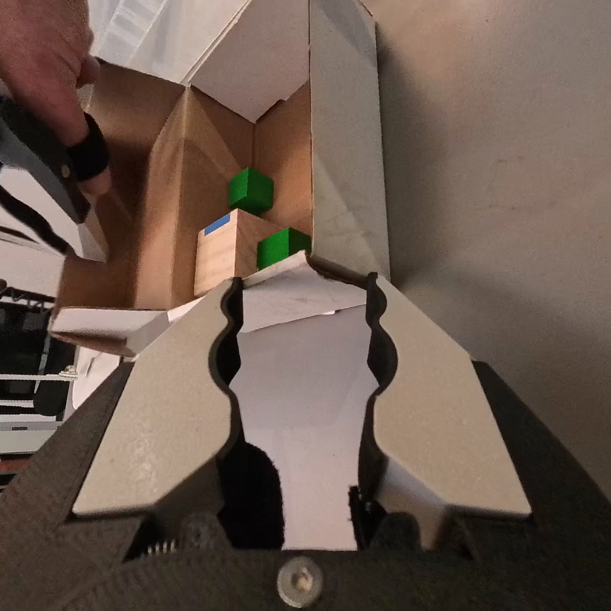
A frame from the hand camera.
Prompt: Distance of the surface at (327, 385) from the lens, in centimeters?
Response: Roughly 18.1 centimeters.

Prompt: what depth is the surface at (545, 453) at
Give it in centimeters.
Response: Maybe 6.9 centimeters.

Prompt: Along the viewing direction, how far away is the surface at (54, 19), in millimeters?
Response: Estimated at 163 millimeters.

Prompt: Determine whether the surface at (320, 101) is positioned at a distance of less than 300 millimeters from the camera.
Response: Yes

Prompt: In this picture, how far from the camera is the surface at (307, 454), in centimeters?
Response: 18.2 centimeters from the camera.

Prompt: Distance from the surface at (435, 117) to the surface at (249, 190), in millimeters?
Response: Roughly 110 millimeters.

